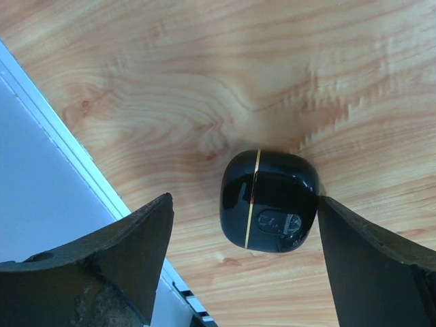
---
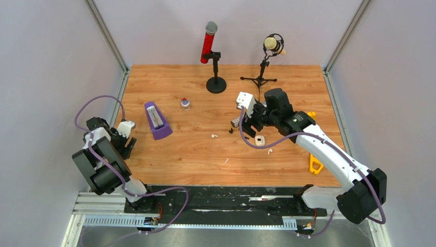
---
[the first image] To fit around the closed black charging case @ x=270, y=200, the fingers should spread 0.044 m.
